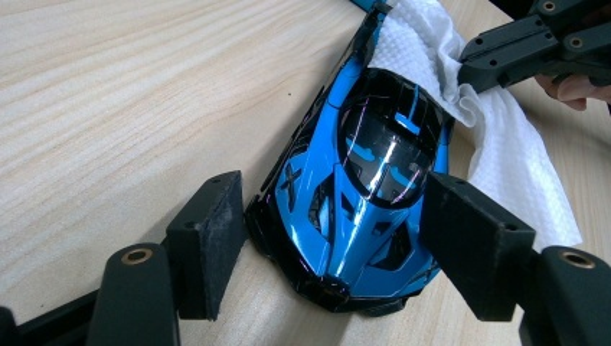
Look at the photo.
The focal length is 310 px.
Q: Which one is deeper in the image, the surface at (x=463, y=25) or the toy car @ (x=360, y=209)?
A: The surface at (x=463, y=25).
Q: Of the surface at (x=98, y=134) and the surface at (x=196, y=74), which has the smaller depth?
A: The surface at (x=98, y=134).
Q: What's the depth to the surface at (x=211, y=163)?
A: ~11.9 cm.
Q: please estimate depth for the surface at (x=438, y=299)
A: ~12.7 cm.
